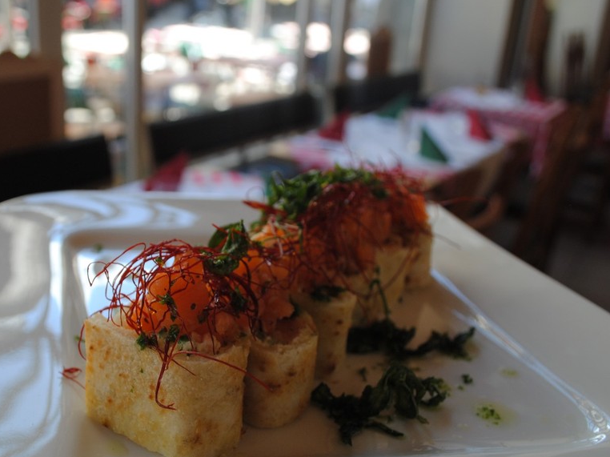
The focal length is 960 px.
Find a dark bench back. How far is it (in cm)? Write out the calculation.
Location: (234, 126)
Edge pixels: (151, 144), (319, 108)
Apparent span = sqrt((319 - 151)^2 + (144 - 108)^2) = 172 px
Physical span ≈ 75.0 cm
Distance = focal length * physical span / apparent span = 960 * 75.0 / 172 = 418.6 cm
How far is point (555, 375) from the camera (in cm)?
135.0
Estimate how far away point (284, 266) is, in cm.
142.9
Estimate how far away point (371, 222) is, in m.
1.615
